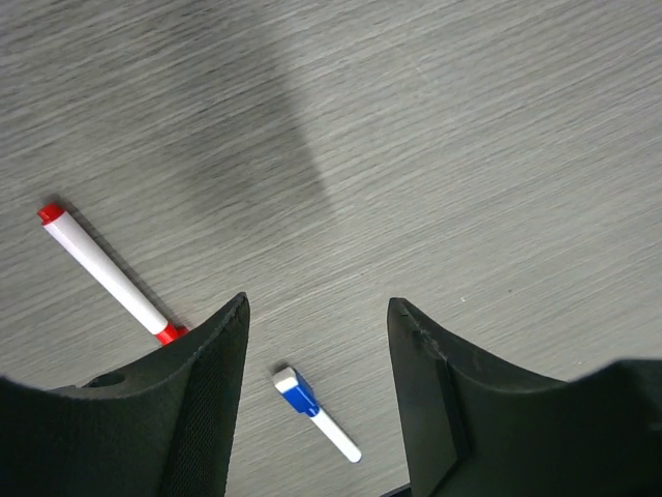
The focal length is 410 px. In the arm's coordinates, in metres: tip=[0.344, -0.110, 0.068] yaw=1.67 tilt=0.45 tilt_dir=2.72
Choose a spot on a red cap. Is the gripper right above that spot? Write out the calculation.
Red cap: pixel (49, 212)
Going straight down, the gripper lands at: (297, 238)
Gap right in the image ~ -0.098 m
Gap up in the image ~ 0.025 m
Image right, in the arm's axes = (cos(yaw), sin(yaw)) = (cos(1.67), sin(1.67)) = (-0.099, 0.995)
Image up, in the arm's axes = (-sin(yaw), cos(yaw)) = (-0.995, -0.099)
Move = gap right * image right + gap up * image up = -0.098 * (-0.099, 0.995) + 0.025 * (-0.995, -0.099) = (-0.015, -0.100) m
New position = tip + move = (0.344, -0.110) + (-0.015, -0.100) = (0.329, -0.210) m
Distance to move = sqrt((-0.015)**2 + (-0.100)**2) = 0.101 m
Lined up (within 0.02 m)? 0.101 >= 0.02, so no
